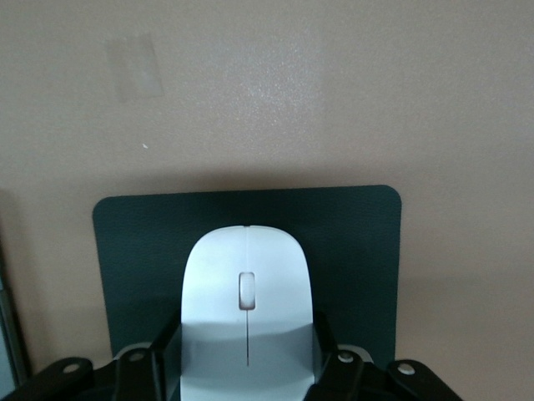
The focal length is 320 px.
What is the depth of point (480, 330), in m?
0.191
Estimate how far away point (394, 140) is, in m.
0.168
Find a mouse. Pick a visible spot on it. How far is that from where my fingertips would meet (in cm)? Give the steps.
Where the fingertips would meet: at (249, 326), depth ≈ 16.4 cm
Mouse: at (247, 309), depth ≈ 13.7 cm
Ahead = object depth - fingertip depth = 13.7 - 16.4 = -2.7 cm
Right of the fingertips ≈ 0.1 cm
Down from the fingertips ≈ -1.8 cm
Distance = √(ahead² + right² + down²) = √((-2.7)² + 0.1² + (-1.8)²) = 3.2 cm
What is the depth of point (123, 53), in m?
0.154
